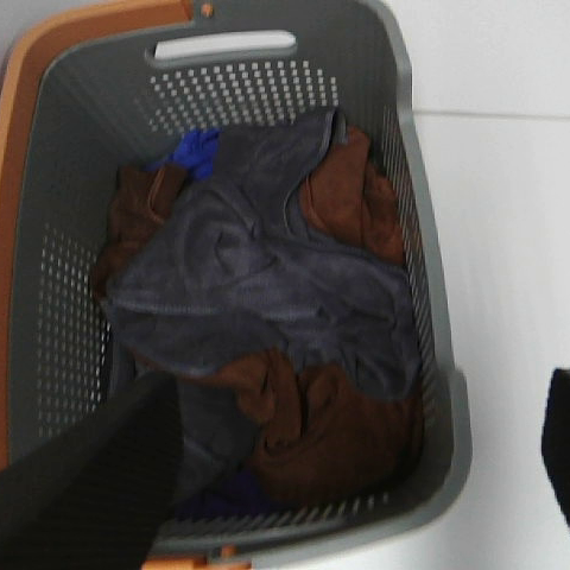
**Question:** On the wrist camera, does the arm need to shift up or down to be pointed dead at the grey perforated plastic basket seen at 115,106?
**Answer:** Up

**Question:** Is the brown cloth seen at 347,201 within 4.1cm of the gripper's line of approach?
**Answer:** Nope

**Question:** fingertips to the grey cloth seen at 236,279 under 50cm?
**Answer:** Yep

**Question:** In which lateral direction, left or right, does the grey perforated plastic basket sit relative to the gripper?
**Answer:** Left

